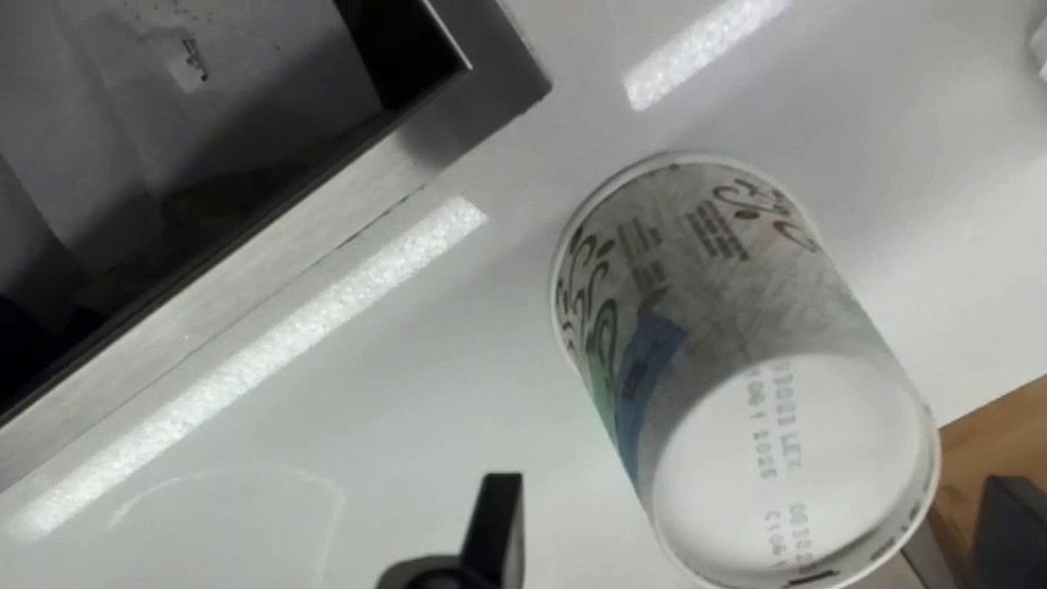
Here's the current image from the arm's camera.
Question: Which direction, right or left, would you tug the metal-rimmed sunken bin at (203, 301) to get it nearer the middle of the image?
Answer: right

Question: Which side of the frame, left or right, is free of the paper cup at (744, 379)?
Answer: left

